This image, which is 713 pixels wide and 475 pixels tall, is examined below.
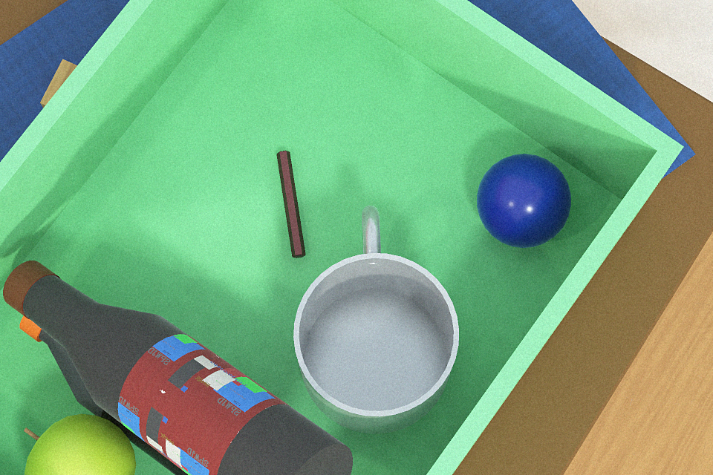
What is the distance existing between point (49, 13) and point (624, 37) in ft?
1.695

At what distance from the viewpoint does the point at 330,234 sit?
1.015 metres

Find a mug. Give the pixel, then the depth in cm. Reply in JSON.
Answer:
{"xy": [376, 338], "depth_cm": 99.6}

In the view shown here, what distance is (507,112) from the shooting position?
3.326ft

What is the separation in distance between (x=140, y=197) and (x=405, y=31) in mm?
193

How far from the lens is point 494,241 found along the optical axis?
1013 mm

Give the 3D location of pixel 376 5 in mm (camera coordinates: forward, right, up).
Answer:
(998, 12, 141)

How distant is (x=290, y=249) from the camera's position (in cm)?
101.3

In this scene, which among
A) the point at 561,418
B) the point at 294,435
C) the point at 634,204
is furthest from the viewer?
the point at 561,418

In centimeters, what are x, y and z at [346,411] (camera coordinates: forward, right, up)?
(90.2, -0.6, -9.6)

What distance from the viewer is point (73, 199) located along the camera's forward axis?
1.020 meters

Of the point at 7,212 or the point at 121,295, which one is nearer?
the point at 7,212

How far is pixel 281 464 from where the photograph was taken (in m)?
0.816

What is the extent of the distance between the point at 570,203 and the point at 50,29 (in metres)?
0.349

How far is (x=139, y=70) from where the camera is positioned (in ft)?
3.216

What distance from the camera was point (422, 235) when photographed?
3.327 ft

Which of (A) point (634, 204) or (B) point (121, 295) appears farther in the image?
(B) point (121, 295)

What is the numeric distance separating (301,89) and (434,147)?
0.301 ft

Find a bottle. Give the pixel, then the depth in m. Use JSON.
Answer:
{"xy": [174, 387], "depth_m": 0.854}
